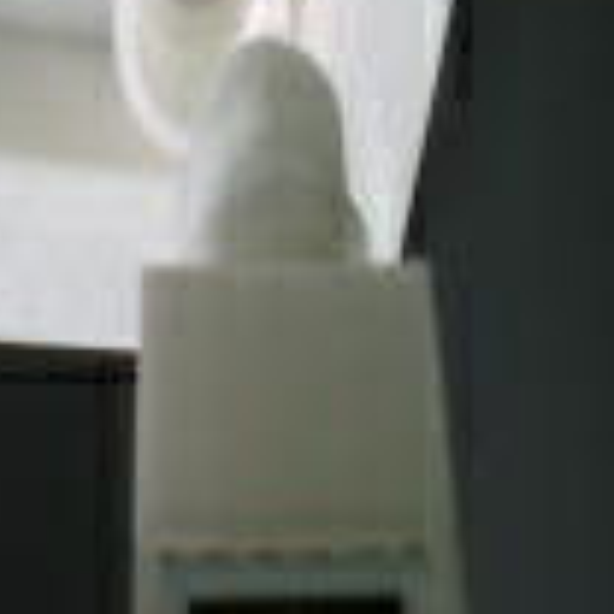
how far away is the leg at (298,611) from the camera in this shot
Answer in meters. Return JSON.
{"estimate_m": 0.078}

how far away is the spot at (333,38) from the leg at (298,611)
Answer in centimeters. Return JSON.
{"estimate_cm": 10.8}

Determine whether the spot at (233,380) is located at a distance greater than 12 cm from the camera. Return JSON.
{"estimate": false}

